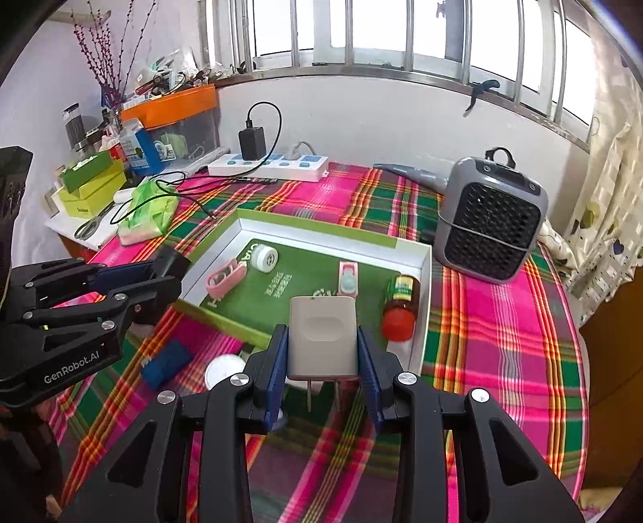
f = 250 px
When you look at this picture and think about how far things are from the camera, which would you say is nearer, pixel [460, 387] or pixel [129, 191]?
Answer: pixel [460, 387]
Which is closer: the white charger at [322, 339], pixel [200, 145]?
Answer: the white charger at [322, 339]
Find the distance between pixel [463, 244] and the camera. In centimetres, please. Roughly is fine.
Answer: 23 cm
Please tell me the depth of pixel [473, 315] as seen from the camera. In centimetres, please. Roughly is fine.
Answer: 22 cm
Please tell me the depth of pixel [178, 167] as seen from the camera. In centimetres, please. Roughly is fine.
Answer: 55 cm
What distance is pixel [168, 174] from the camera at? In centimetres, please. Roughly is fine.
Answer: 53 cm
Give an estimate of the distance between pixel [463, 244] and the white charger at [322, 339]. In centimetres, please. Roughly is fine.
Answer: 20 cm
